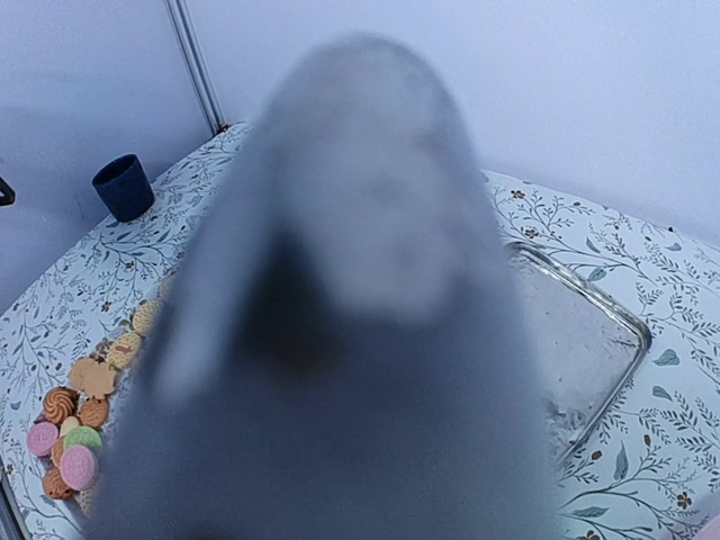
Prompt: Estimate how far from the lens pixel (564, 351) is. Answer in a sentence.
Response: It's about 0.303 m away.

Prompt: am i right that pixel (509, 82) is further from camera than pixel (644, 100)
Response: yes

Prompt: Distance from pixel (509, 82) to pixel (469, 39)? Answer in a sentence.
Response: I'd say 0.072 m.

